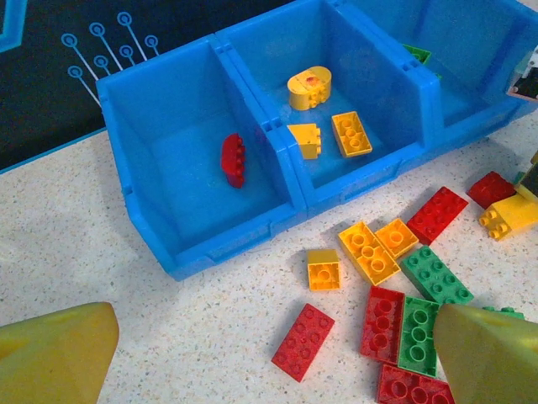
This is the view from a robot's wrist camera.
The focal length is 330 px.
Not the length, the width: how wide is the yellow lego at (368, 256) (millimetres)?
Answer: Looks like 34mm.
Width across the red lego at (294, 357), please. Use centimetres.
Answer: About 3.1cm.
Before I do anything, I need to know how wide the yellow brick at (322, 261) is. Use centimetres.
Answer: Maybe 3.2cm.
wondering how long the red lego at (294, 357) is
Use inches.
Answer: Around 2.4in long.
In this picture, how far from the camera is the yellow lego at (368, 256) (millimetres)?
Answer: It's roughly 341mm from the lens.
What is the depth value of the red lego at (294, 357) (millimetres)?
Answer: Looks like 298mm.
